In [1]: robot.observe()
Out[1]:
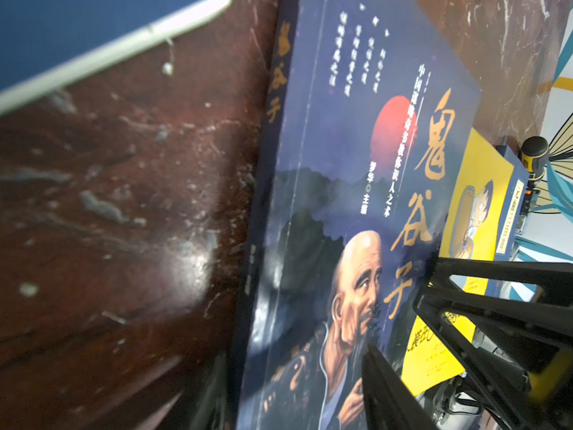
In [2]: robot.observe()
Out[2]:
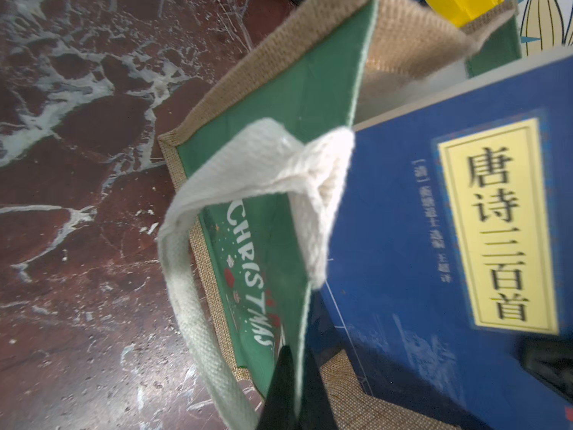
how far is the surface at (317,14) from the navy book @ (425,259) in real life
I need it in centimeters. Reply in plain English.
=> The real-world distance between the navy book @ (425,259) and the surface at (317,14) is approximately 11.2 centimetres.
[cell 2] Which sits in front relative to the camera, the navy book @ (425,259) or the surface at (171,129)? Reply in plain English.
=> Between the navy book @ (425,259) and the surface at (171,129), the one more in the foreground is the navy book @ (425,259).
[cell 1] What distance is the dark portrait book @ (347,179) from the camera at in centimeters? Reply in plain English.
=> The dark portrait book @ (347,179) is at a depth of 10.0 centimetres.
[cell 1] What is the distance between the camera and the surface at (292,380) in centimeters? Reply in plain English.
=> Relative to the camera, the surface at (292,380) sits at a depth of 10.4 centimetres.
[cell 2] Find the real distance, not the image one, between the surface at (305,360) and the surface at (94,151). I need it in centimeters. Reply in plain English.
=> A straight line from the surface at (305,360) to the surface at (94,151) would be 24.6 centimetres long.
